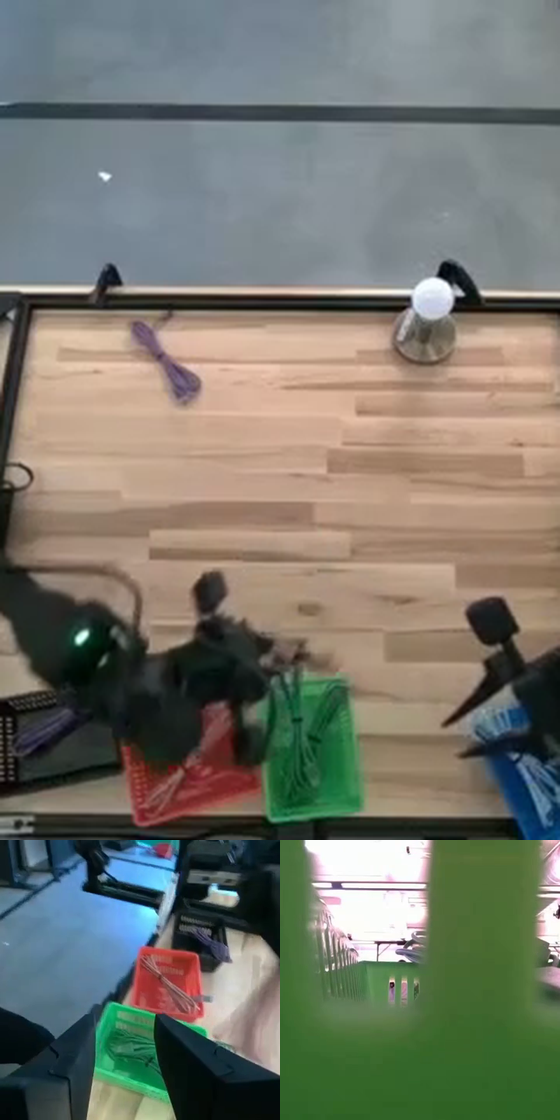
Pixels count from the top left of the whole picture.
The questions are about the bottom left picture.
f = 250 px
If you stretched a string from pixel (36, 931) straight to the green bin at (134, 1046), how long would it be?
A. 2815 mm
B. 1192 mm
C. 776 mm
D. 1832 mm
D
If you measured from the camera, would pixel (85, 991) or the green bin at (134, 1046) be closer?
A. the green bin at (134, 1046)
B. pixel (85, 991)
A
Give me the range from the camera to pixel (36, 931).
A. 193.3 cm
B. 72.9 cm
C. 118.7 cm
A
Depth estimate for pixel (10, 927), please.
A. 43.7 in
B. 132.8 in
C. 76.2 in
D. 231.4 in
C
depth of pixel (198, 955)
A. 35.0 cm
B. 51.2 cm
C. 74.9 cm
B
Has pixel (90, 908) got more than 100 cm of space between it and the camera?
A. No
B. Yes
B
